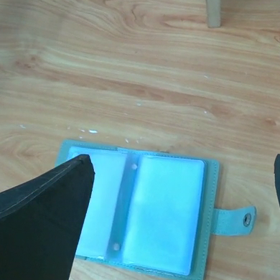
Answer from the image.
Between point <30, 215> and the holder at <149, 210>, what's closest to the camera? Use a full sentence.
The nearer to the camera, of point <30, 215> and the holder at <149, 210>, is point <30, 215>.
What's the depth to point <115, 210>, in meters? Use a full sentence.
From the viewpoint of this photo, point <115, 210> is 0.278 meters away.
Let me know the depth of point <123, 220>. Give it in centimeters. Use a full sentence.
From the lens, point <123, 220> is about 27.5 centimeters away.
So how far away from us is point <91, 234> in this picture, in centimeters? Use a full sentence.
The distance from the camera to point <91, 234> is 27.5 centimeters.
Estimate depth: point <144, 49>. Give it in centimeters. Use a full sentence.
The estimated depth of point <144, 49> from the camera is 34.2 centimeters.
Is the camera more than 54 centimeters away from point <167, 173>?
no
